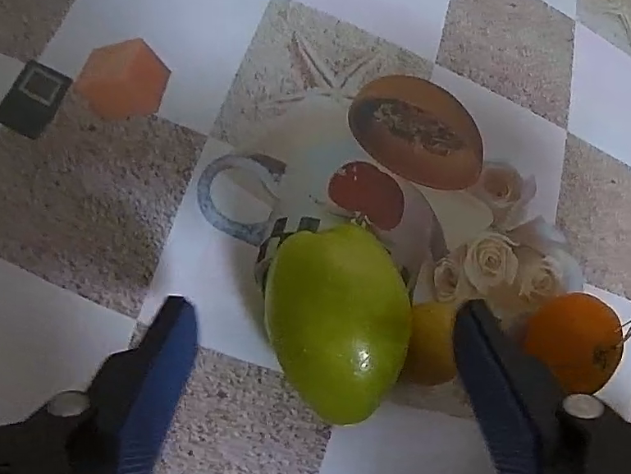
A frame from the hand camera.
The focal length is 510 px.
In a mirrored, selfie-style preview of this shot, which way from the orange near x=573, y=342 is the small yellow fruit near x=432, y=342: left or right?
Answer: right
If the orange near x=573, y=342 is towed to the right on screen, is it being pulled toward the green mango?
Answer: no
